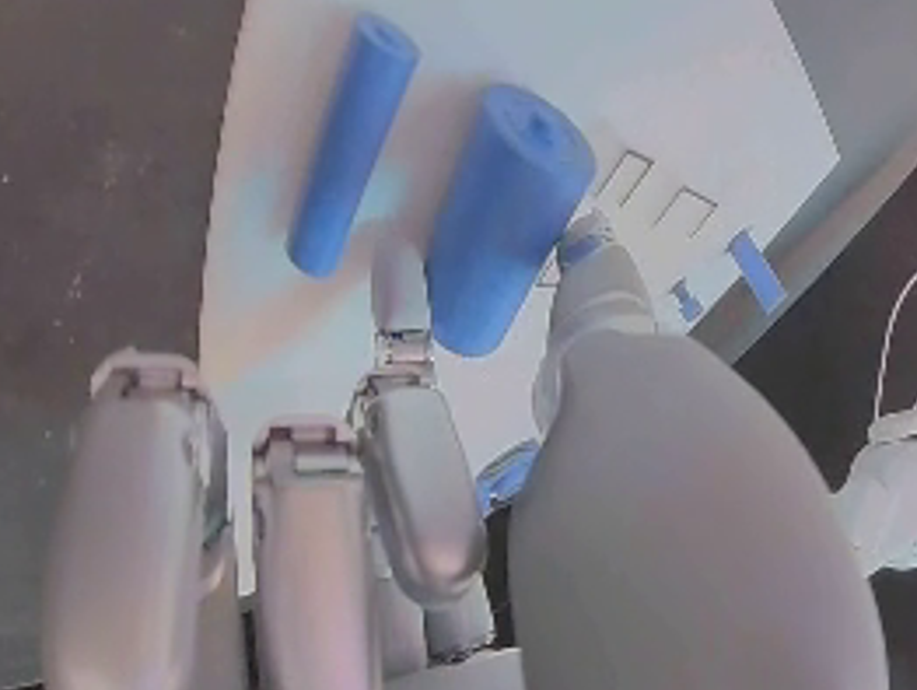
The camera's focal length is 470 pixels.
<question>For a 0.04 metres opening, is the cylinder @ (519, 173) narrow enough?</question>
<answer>yes</answer>
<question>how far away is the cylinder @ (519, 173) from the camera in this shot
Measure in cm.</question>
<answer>10.5 centimetres</answer>
